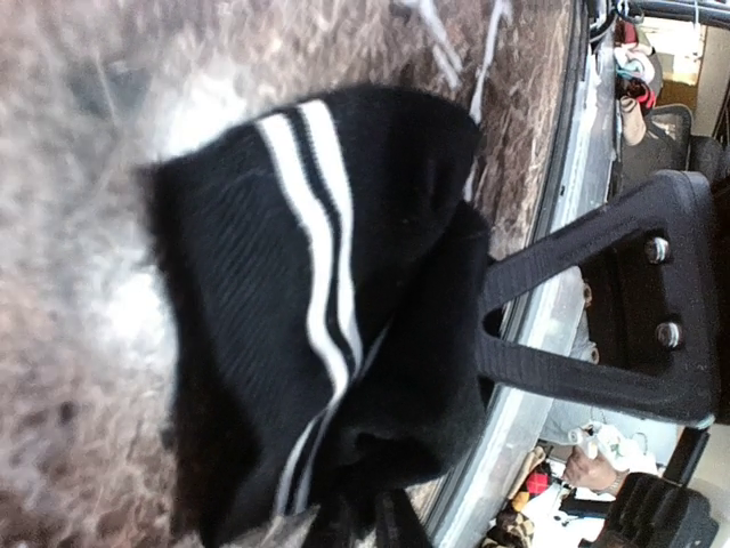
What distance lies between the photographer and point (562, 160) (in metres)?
0.22

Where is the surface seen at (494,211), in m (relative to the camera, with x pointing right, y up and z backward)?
(0.051, 0.023, -0.136)

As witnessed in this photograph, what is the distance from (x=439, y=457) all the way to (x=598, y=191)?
0.48 m

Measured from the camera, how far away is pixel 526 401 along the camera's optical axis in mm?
301

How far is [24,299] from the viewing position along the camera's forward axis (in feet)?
0.11

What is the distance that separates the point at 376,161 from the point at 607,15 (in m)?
0.45

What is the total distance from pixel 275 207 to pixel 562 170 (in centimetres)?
23.3

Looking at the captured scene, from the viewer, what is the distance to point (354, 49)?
0.06 m

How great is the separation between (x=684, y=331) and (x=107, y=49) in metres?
0.12

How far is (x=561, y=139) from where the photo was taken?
21.3cm

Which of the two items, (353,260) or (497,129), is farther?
(497,129)

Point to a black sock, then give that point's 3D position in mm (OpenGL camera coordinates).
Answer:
[309, 331], at (-8, -10, -69)

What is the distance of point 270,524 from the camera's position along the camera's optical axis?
0.254 feet

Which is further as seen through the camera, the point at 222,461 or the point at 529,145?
the point at 529,145

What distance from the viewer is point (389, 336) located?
0.279ft

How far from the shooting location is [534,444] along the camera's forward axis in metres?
0.54

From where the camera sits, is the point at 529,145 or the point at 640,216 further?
the point at 529,145

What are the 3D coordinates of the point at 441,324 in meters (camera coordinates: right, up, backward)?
(0.018, -0.010, -0.081)
